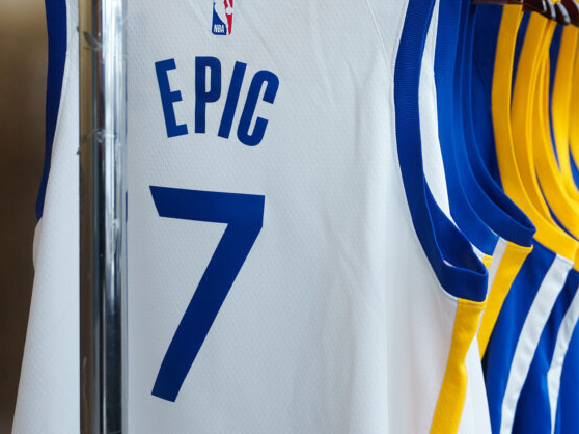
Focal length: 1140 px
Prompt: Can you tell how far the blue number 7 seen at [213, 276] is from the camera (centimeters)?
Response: 92.9 centimeters

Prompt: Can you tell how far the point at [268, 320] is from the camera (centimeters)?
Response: 92.0 centimeters

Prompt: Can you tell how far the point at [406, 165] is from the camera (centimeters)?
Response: 89.0 centimeters

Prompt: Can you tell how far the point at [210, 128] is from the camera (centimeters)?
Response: 93.2 centimeters

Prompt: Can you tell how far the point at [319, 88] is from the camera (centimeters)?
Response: 91.3 centimeters

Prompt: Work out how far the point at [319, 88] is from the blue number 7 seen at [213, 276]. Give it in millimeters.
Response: 177 millimeters

